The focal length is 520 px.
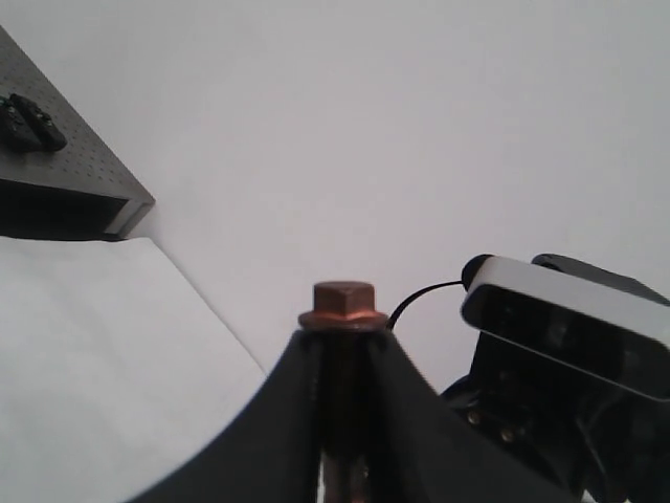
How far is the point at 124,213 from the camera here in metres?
0.815

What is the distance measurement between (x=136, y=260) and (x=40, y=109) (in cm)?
24.7

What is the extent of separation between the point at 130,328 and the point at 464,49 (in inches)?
22.61

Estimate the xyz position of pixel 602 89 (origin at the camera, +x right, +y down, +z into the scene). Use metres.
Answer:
(0.347, -0.182, 0.680)

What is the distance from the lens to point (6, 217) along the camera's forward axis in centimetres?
62.6

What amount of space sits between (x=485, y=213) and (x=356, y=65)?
0.286 metres

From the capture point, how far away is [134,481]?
0.463 metres

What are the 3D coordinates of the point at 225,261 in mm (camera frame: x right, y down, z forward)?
(-175, 51, 823)

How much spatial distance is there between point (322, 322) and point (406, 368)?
0.070 ft

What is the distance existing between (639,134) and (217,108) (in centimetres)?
60.4

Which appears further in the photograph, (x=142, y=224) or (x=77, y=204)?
(x=142, y=224)

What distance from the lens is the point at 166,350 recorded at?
653 mm

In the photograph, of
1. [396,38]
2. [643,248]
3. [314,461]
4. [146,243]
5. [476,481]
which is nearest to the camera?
[476,481]

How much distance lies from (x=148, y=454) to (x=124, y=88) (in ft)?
2.018

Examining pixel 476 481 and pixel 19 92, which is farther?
pixel 19 92

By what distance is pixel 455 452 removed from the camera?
70 mm

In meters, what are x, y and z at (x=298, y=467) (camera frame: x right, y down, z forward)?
(-0.005, 0.031, 0.067)

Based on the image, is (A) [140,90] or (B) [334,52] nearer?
(B) [334,52]

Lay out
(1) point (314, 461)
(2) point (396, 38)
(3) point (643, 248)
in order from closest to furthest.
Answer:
(1) point (314, 461), (3) point (643, 248), (2) point (396, 38)

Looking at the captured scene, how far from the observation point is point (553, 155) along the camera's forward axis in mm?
695

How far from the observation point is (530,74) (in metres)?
0.703

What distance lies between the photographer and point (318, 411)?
10.0cm

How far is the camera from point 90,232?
2.537 ft
